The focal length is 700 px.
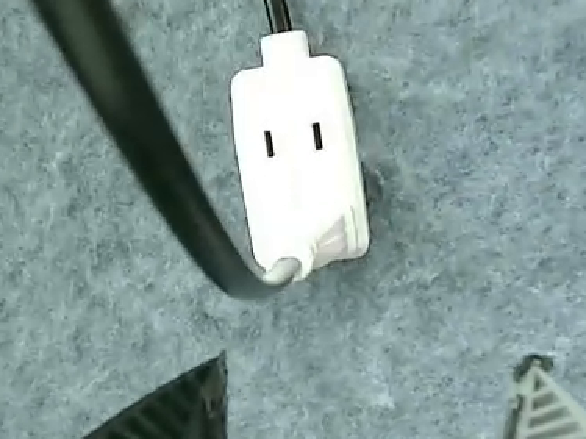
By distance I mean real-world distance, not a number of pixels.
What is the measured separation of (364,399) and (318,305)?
31 millimetres

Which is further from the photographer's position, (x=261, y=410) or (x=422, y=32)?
(x=261, y=410)

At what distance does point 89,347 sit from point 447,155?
4.59 inches

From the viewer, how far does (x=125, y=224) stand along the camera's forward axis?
0.655 feet

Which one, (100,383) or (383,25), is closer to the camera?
(383,25)

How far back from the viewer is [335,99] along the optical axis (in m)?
0.169

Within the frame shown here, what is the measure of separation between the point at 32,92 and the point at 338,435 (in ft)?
0.430

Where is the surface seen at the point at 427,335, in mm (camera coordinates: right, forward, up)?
(37, 197, -32)

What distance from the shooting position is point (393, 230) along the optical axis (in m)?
0.193

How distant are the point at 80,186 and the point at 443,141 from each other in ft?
0.330

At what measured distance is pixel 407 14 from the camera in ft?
0.605

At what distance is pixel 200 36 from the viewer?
0.189 meters

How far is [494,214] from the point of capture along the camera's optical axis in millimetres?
191

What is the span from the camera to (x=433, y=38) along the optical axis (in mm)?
185

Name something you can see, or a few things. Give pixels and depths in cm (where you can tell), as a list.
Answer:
- grey tabletop [566,80]: 18.4 cm
- white socket [296,166]: 17.3 cm
- black cord [113,80]

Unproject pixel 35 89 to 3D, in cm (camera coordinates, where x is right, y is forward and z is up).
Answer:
(-7.2, 19.5, 3.6)

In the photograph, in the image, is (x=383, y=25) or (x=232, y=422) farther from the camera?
(x=232, y=422)

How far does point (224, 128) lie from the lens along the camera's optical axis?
19.3cm
